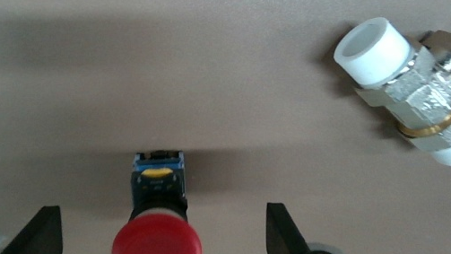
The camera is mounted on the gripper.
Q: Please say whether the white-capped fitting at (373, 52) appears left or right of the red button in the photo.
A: right
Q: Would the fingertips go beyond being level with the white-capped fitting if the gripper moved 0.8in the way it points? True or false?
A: False.
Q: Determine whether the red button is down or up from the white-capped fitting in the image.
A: down
